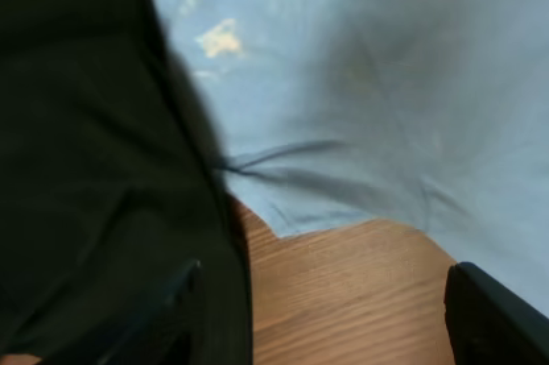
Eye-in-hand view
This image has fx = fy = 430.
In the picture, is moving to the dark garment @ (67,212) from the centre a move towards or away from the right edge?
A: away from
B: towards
A
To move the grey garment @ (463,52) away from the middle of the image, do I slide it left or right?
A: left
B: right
B
